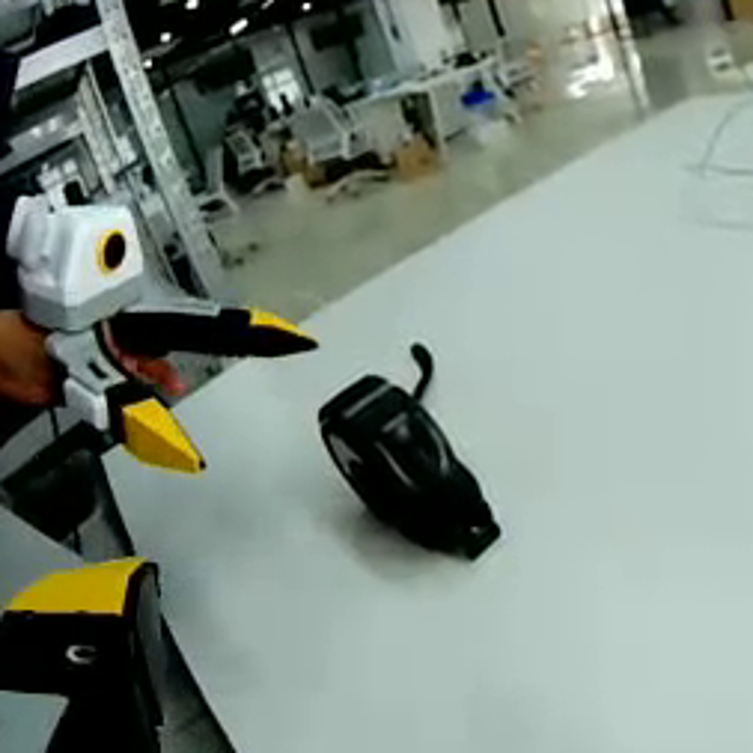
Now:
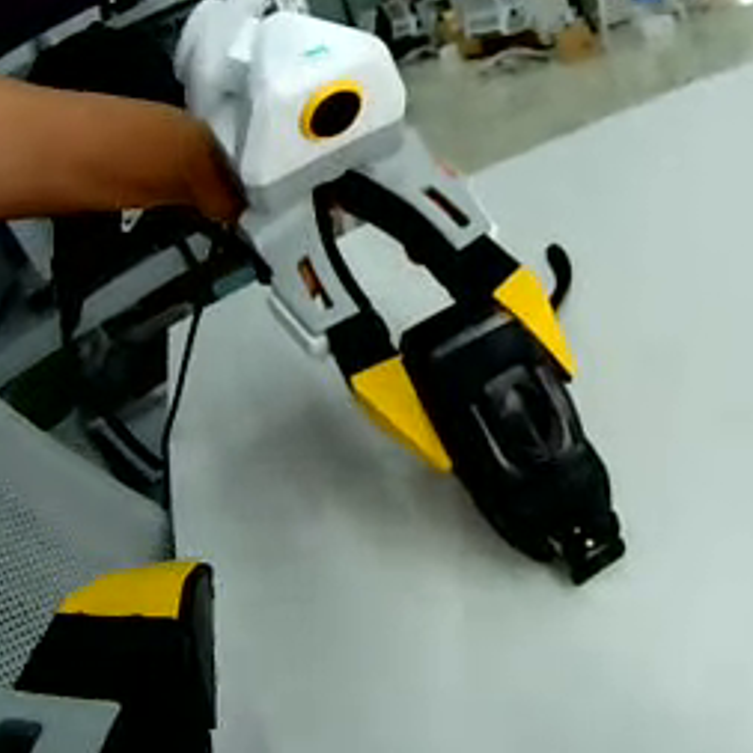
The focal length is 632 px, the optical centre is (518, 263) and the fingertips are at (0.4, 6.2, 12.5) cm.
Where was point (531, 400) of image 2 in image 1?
[416, 432]
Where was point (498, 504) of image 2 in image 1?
[401, 514]
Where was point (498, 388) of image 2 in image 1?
[392, 427]
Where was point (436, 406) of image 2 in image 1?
[352, 447]
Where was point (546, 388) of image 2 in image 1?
[424, 425]
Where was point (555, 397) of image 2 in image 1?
[432, 432]
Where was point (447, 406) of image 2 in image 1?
[360, 445]
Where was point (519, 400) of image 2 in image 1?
[408, 432]
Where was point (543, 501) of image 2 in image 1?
[434, 506]
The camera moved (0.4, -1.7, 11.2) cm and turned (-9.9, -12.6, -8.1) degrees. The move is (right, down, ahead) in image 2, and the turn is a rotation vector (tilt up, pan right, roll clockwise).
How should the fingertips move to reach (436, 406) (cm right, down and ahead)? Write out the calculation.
Same point in image 1: (352, 447)
Lens distortion: too large to triangulate
Estimated depth ~ 21.7 cm
Right of the camera = (x - centre x) * depth / focal length = (436 - 518) * 21.7 / 632 = -2.8 cm
Down from the camera = (y - centre y) * depth / focal length = (406 - 263) * 21.7 / 632 = 4.9 cm
From the fingertips = (right, down, depth) - fingertips = (-2.8, 4.9, 21.7) - (0.4, 6.2, 12.5) = (-3.2, -1.3, 9.2) cm
Would the fingertips close on that exact spot? no
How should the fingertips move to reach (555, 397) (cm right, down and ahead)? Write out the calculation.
Same point in image 1: (432, 432)
Lens distortion: small
Corrected for the turn = (432, 432) rotated by (9.9, 12.6, 8.1) degrees = (557, 315)
Parallax in y = 315 - 397 = -82 px
Pixels from centre = 315 - 263 = 52 px
Depth = (focal length * move down - pixels from centre * move ahead) / parallax = (632 * (-1.7) - 52 * 11.2) / (-82) = (-1074.4 - 582.4) / (-82) = -1656.8 / (-82) = 20.2 cm
Right of the camera = (x - centre x) * depth / focal length = (555 - 518) * 20.2 / 632 = 1.2 cm
Down from the camera = (y - centre y) * depth / focal length = (397 - 263) * 20.2 / 632 = 4.3 cm
From the fingertips = (right, down, depth) - fingertips = (1.2, 4.3, 20.2) - (0.4, 6.2, 12.5) = (0.8, -1.9, 7.7) cm
Would the fingertips close on that exact spot? no
